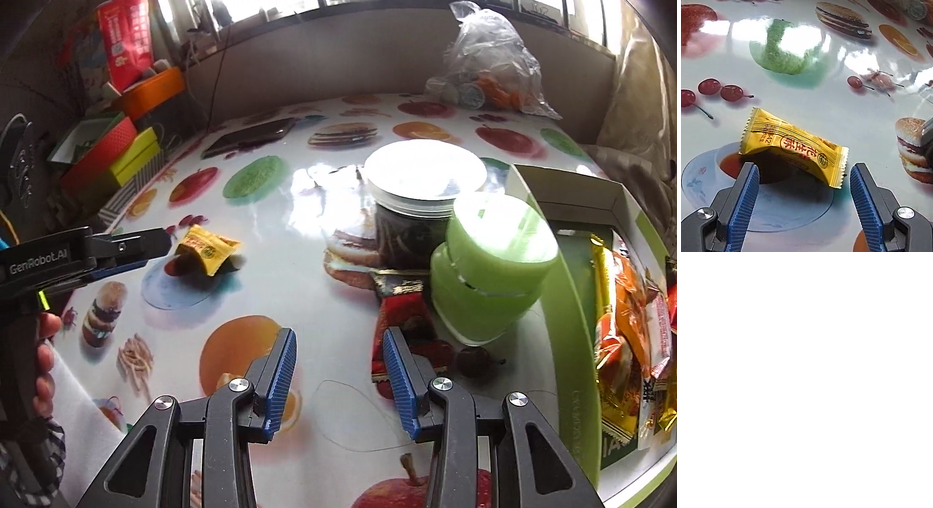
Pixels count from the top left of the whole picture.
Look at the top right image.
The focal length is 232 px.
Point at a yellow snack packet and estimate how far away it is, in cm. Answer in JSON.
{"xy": [793, 146], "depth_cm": 15.8}
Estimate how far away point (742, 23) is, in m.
0.244
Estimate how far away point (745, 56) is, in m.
0.217
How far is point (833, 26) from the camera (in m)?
0.302
